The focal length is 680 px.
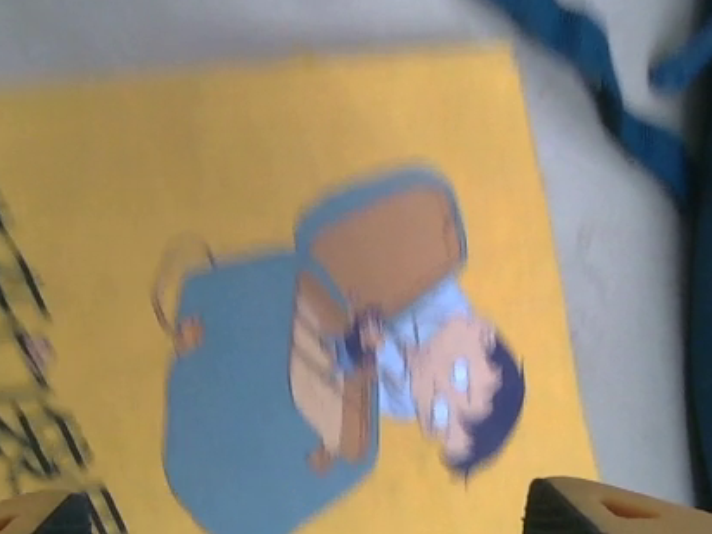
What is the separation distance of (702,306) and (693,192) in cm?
4.7

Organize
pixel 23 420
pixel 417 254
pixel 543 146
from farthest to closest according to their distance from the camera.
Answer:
pixel 543 146
pixel 417 254
pixel 23 420

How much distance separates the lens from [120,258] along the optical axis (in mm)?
127

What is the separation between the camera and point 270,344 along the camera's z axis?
0.146 metres

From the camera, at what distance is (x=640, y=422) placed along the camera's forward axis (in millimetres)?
263

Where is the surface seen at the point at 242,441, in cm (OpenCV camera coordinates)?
(-2.4, 3.7, 14.1)

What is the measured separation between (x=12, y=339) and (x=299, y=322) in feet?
0.199

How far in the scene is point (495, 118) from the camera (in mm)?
196

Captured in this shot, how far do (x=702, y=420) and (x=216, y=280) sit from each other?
216 millimetres

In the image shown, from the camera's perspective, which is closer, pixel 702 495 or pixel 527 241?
pixel 527 241

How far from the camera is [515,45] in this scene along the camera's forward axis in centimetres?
22.6

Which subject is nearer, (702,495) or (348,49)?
(348,49)

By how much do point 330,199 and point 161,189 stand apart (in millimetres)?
42

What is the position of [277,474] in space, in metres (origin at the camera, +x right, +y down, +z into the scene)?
(-0.017, 0.045, 0.145)

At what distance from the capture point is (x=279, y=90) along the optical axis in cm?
15.2

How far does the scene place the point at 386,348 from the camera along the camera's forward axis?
16.6 cm

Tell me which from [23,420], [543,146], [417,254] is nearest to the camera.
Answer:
[23,420]

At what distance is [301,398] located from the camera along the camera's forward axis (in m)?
0.150

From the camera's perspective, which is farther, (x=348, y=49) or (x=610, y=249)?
(x=610, y=249)

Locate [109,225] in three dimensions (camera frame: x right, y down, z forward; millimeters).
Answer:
(-48, -8, 126)

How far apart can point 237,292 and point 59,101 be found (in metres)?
0.052

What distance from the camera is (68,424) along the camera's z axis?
0.391 ft

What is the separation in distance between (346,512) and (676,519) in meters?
0.090
